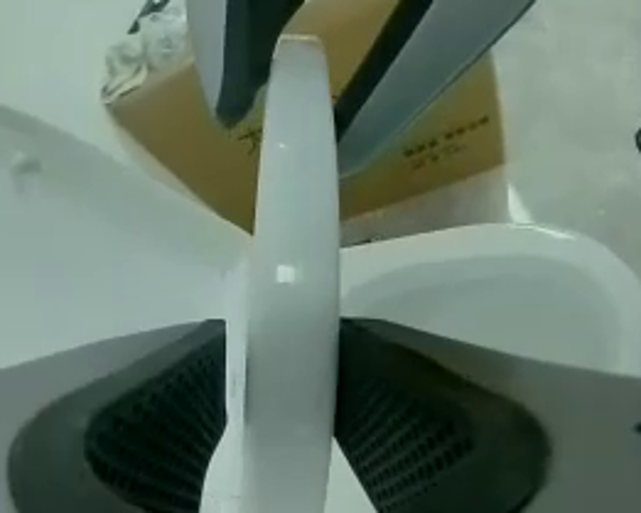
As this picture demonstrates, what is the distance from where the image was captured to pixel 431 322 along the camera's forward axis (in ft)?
1.92

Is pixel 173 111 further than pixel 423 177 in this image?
No

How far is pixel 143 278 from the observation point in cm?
45.0

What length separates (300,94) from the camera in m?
0.10

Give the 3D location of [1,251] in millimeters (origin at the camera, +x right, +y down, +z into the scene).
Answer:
(-312, 16, 300)

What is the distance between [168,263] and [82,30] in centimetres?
64.5

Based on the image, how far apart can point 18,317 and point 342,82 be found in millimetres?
657

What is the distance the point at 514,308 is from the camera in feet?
1.71

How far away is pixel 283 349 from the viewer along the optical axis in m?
0.10

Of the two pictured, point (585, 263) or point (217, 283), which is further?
point (217, 283)

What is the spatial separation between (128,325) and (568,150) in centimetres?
105.3

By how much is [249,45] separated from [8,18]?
30.03 inches

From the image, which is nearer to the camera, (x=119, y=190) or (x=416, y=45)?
(x=416, y=45)

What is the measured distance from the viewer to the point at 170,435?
7.9cm

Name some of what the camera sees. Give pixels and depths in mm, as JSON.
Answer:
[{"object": "seat", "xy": [291, 204], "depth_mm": 101}, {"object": "bowl", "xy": [514, 288], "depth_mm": 504}]

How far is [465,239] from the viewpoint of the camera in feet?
1.66

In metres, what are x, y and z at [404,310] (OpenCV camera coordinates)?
(0.125, 0.083, 0.578)

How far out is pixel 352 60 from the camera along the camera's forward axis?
63.9cm
